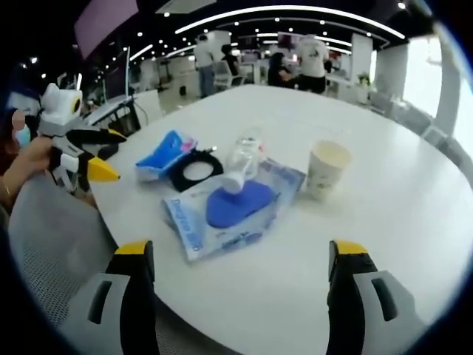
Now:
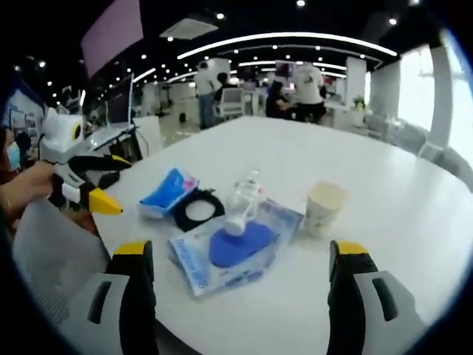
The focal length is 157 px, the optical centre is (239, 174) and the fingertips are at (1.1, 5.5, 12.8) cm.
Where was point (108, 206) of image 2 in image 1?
[105, 173]
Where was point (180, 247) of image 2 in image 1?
[176, 207]
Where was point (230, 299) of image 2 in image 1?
[226, 264]
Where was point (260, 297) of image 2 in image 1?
[259, 263]
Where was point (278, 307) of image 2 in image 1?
[278, 274]
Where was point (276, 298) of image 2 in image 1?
[276, 263]
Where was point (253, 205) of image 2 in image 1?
[253, 162]
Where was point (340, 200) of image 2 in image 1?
[344, 158]
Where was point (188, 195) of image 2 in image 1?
[185, 156]
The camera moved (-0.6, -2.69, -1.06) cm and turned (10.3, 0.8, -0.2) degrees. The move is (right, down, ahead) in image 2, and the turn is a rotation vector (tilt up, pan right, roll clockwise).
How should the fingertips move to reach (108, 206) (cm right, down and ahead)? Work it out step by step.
Match in image 1: (105, 173)
Lens distortion: too large to triangulate
Depth by eye ~ 13.7 cm
Right of the camera ~ -15.8 cm
Down from the camera ~ 3.9 cm
From the fingertips = (right, down, depth) - fingertips = (-15.8, 3.9, 13.7) - (1.1, 5.5, 12.8) = (-16.9, -1.6, 0.9) cm
Would the fingertips close on that exact spot? no
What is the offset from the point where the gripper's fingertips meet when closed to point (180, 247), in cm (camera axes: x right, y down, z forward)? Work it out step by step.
Match in image 1: (176, 207)
Lens distortion: too large to triangulate
Depth by eye ~ 21.3 cm
Right of the camera ~ -9.1 cm
Down from the camera ~ 11.3 cm
From the fingertips = (right, down, depth) - fingertips = (-9.1, 11.3, 21.3) - (1.1, 5.5, 12.8) = (-10.2, 5.8, 8.5) cm
Would the fingertips close on that exact spot? no
